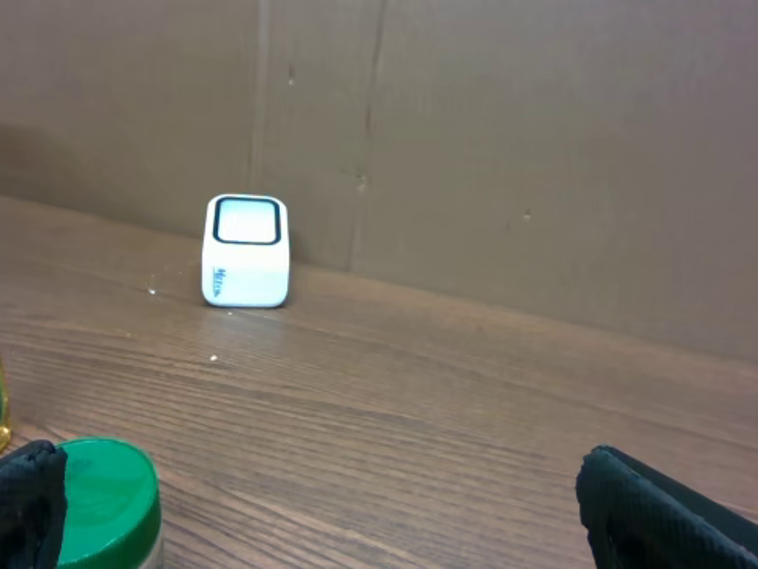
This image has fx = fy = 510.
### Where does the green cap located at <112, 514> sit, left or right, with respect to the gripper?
left

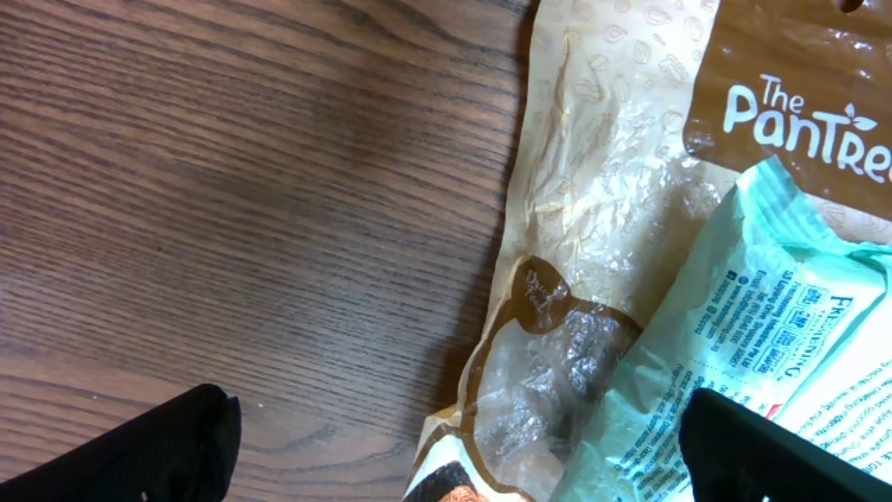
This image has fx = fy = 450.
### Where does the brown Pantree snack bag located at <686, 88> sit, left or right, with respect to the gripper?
right

